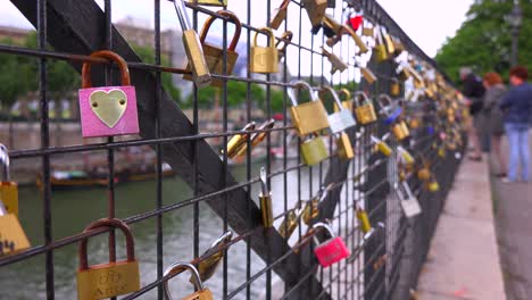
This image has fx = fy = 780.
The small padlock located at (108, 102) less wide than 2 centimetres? No
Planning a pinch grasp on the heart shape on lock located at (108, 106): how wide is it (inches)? 1.1
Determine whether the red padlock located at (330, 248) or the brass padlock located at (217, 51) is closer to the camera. brass padlock
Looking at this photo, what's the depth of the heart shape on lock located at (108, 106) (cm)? 55.8
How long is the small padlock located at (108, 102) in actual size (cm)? 6.1
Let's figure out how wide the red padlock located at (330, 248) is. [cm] 3.9
